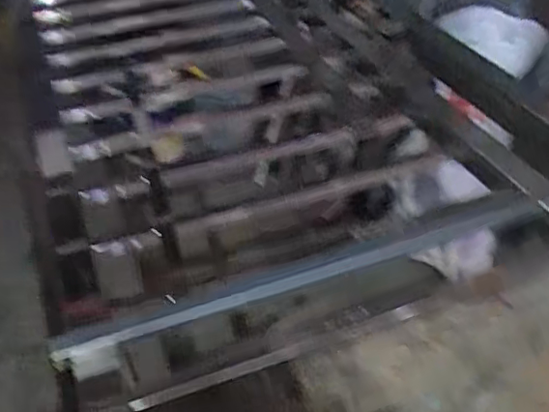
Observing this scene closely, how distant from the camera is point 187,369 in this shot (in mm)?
647

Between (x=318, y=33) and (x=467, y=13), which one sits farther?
(x=467, y=13)

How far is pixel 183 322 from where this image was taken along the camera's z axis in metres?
0.655

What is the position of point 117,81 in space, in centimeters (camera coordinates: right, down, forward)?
(-37.5, -29.6, 134.6)

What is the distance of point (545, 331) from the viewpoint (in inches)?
28.26

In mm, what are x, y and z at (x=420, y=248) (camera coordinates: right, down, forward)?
(190, 55, 750)

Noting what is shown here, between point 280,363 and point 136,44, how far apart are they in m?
0.954

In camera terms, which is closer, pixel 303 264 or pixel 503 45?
pixel 303 264

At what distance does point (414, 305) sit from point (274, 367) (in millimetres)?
196

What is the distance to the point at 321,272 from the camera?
72.1 cm

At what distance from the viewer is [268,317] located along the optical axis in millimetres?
675

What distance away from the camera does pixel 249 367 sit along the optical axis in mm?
657

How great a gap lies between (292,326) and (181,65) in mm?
806

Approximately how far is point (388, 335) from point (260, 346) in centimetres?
16.2

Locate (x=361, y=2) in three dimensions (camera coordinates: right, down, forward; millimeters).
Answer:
(306, -722, 2036)

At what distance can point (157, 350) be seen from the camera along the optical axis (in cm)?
64.4

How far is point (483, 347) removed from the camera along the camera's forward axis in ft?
2.305

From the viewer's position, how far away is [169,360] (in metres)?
0.645

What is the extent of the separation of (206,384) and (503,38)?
151.6 cm

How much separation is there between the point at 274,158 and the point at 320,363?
0.485m

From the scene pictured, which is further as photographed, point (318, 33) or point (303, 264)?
point (318, 33)

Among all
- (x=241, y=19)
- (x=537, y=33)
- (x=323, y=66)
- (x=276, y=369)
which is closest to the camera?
(x=276, y=369)

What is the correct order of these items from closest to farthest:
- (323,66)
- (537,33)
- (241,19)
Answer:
(323,66), (241,19), (537,33)
